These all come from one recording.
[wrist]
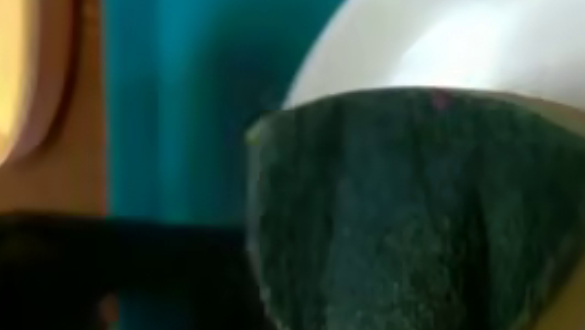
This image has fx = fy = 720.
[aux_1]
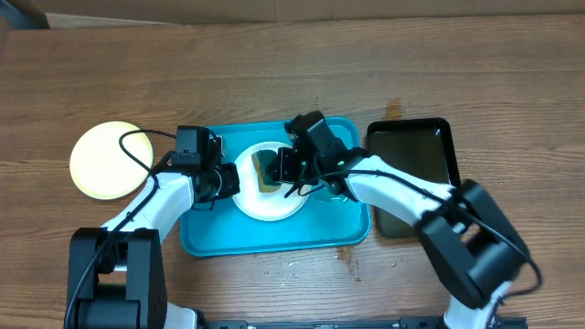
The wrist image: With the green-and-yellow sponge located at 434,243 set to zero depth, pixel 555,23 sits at 41 mm.
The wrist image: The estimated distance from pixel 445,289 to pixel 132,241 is 97 mm.
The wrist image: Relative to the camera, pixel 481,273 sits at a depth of 87 mm.
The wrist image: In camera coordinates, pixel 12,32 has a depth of 356 mm.
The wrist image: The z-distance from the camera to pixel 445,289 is 87 mm.
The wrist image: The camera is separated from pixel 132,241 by 167 mm.
